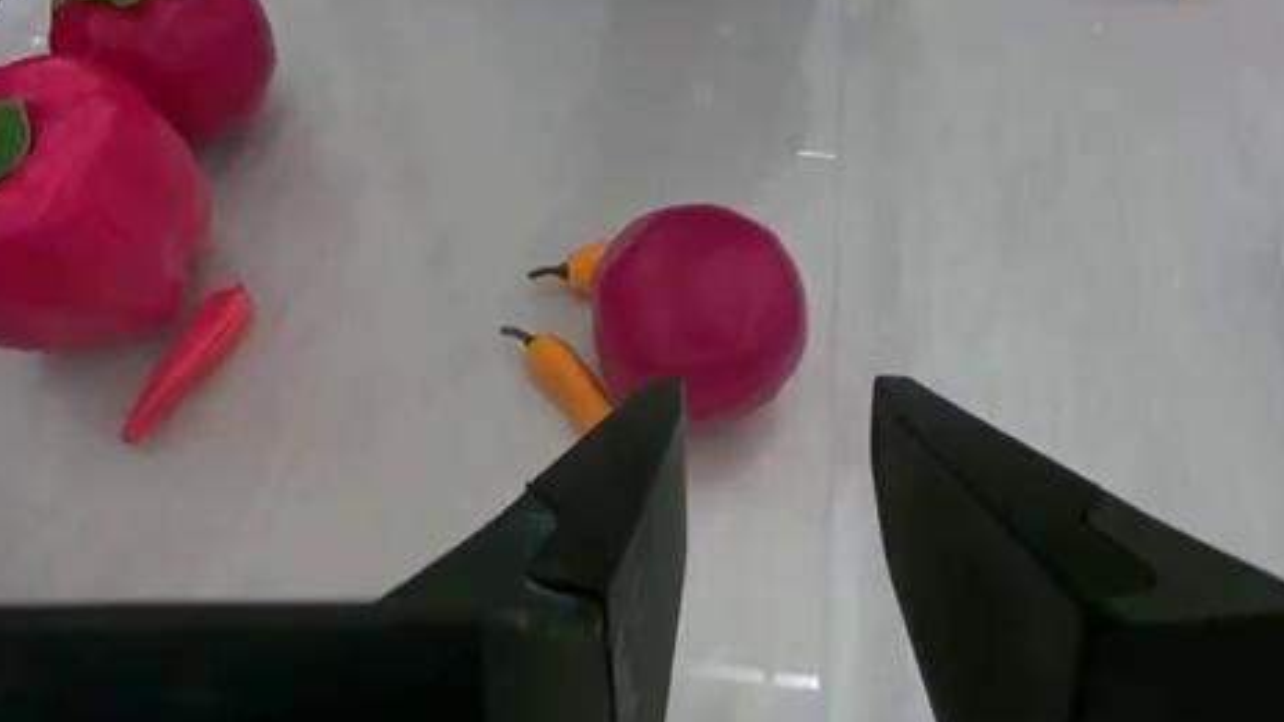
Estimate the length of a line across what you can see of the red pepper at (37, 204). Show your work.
Real size ≈ 8.2 cm
Edge pixels: (37, 59), (37, 347)
Size in pixels = 347 − 59 = 288 px
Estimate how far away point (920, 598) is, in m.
0.088
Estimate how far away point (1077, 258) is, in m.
0.339
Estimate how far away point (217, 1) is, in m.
0.303
